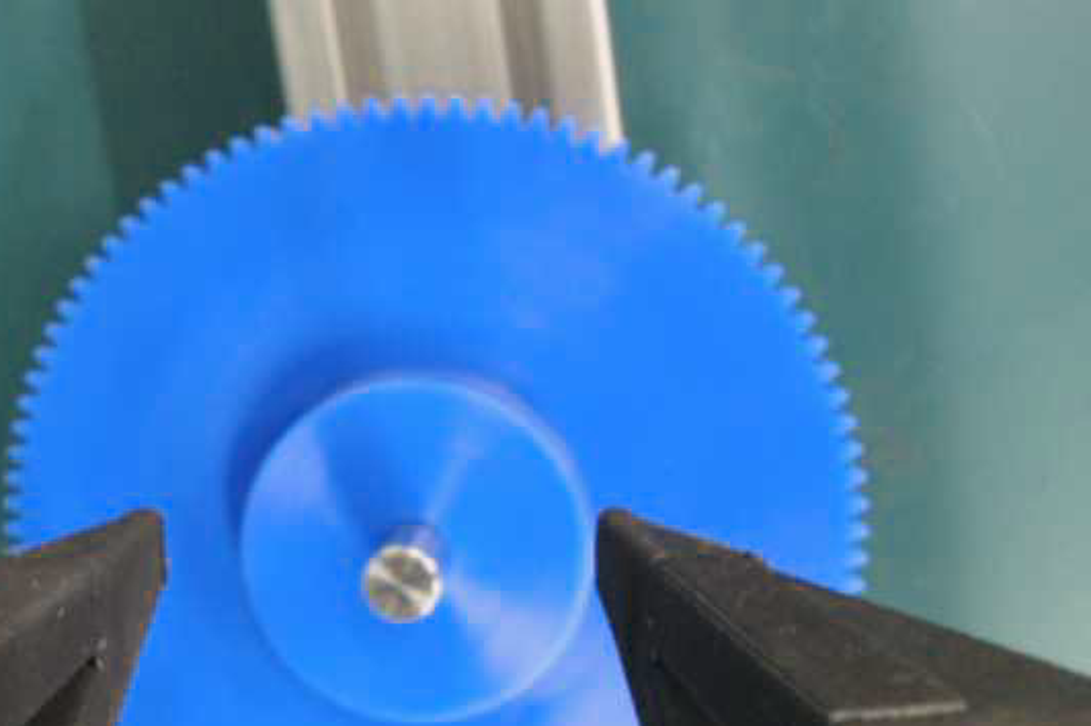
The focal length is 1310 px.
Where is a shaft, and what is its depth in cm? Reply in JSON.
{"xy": [398, 581], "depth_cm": 19.9}
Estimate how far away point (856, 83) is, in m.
0.250
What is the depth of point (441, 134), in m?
0.208
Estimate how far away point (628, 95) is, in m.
0.254
